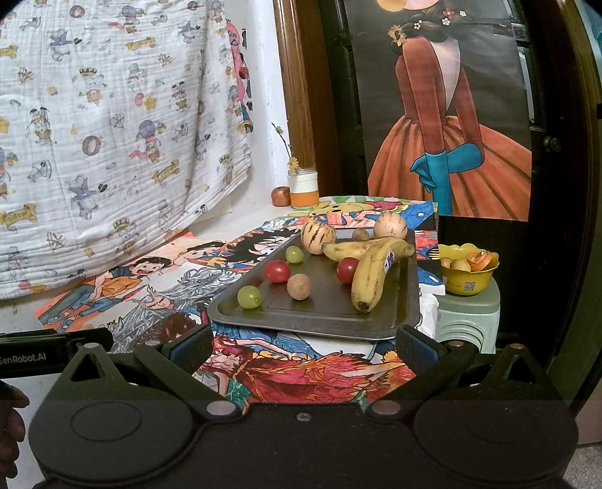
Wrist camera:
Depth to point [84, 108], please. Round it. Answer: Approximately 30 cm.
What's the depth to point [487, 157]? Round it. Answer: Approximately 73 cm.
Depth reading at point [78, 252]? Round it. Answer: Approximately 34 cm.
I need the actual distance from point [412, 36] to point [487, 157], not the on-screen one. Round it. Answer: Approximately 48 cm.
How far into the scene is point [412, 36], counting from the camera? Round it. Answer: Approximately 67 cm.
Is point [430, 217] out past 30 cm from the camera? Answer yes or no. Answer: Yes.
